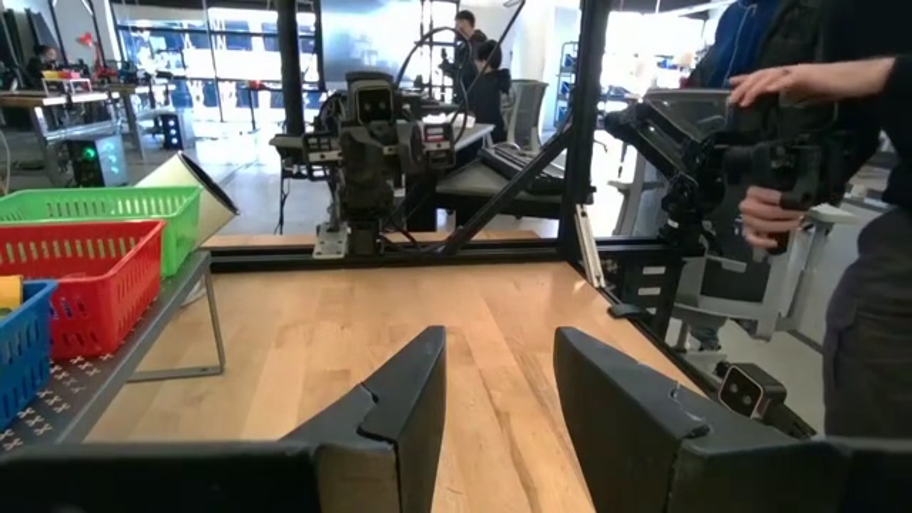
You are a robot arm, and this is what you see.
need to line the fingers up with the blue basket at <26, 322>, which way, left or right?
For the blue basket at <26, 322>, it's left.
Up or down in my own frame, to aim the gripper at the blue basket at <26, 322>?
Shift down.
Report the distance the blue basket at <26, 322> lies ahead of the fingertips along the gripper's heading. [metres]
Approximately 0.107 m.
